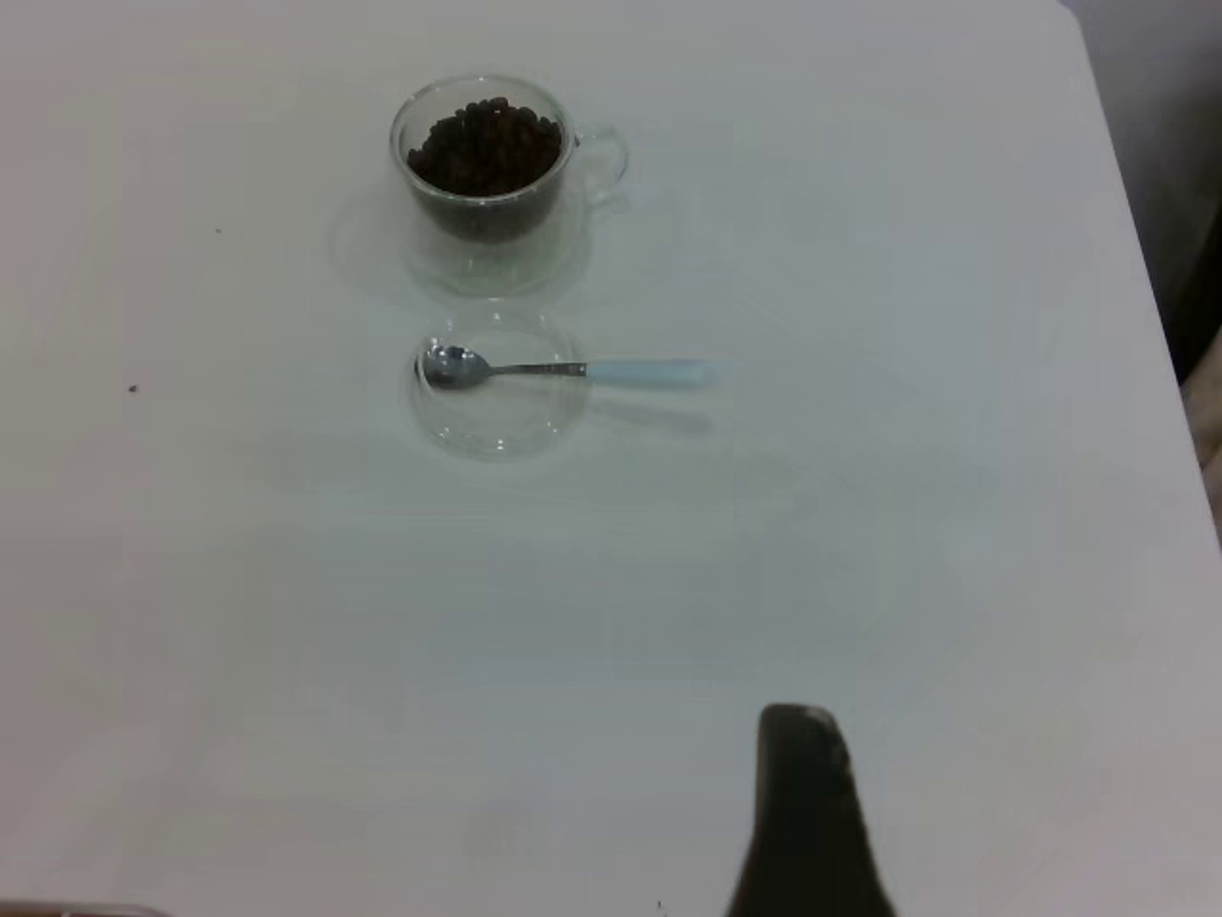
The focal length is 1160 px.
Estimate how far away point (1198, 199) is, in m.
1.01
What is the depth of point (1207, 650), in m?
0.50
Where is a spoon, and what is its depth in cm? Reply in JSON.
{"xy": [451, 367], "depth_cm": 56.7}
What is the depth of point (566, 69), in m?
0.70
